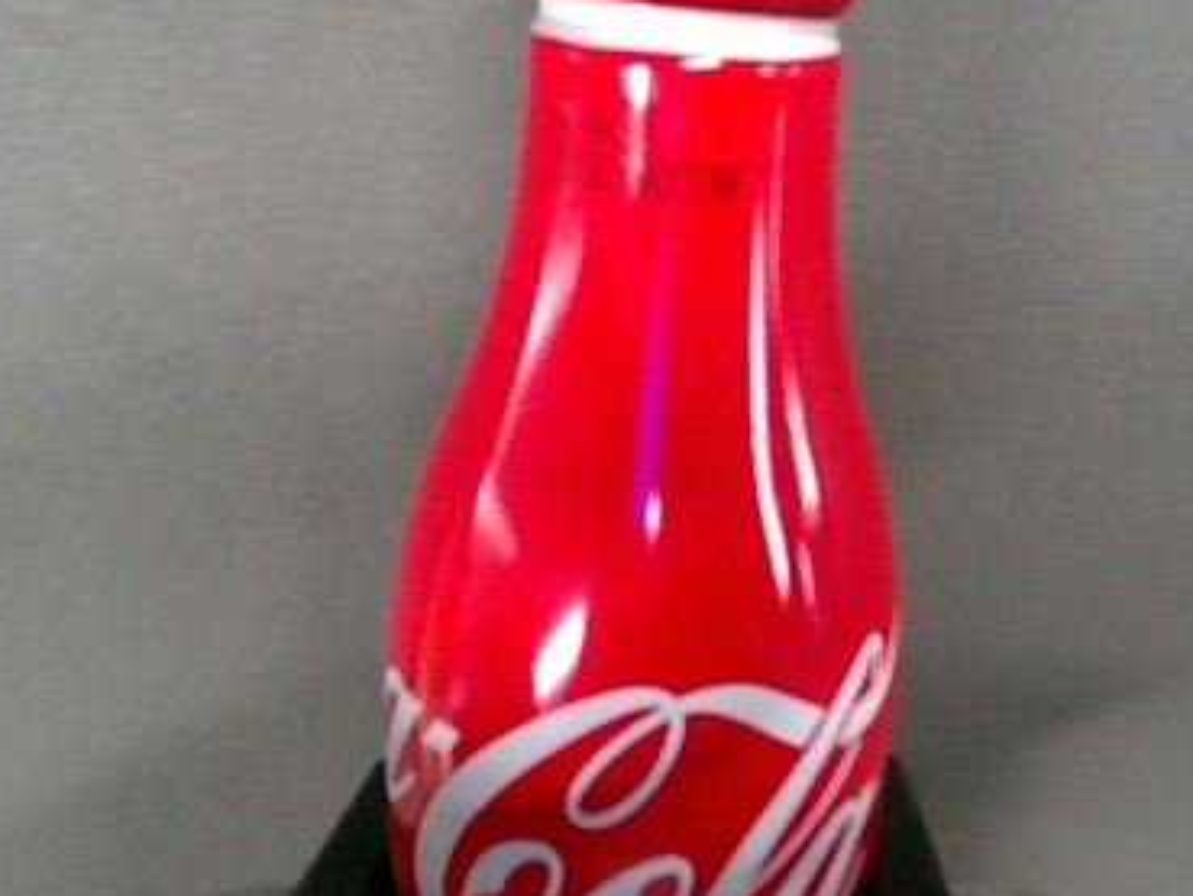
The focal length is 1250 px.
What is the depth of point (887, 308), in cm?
15.1
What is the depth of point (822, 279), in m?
0.11
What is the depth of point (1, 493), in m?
0.15
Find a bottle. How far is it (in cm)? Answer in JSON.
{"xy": [644, 616], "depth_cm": 10.1}
